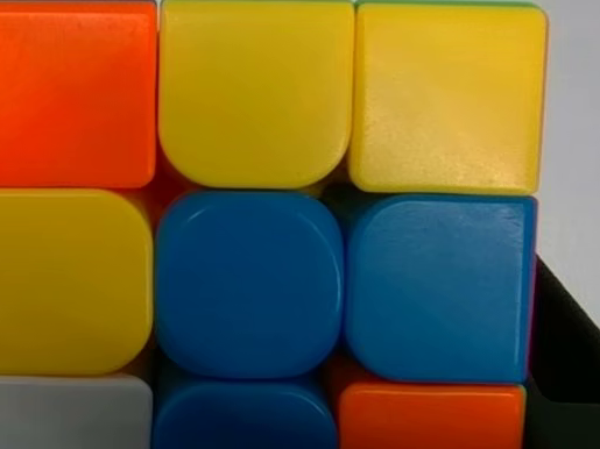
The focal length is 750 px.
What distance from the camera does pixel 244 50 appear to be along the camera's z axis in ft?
0.260

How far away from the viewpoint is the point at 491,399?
89 millimetres

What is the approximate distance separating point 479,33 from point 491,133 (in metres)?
0.011

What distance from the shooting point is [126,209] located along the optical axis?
0.259ft

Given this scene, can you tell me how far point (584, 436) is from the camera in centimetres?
9.2

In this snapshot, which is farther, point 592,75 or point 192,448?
point 592,75

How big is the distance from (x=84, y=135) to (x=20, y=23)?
0.53 inches

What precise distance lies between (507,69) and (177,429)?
0.173ft

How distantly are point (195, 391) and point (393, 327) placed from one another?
0.075ft

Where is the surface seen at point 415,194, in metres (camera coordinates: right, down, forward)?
(0.012, -0.003, 0.086)

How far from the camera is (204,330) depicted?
0.273ft

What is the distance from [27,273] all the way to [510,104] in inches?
2.17

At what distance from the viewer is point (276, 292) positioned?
8.4 centimetres

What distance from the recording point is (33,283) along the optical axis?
79mm

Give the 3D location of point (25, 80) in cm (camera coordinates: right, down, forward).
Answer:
(-2.9, -1.5, 7.5)

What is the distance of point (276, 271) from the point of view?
8.3cm

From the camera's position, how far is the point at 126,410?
0.083 meters

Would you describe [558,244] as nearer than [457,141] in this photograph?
No

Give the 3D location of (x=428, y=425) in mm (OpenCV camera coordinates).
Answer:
(13, 22, 88)
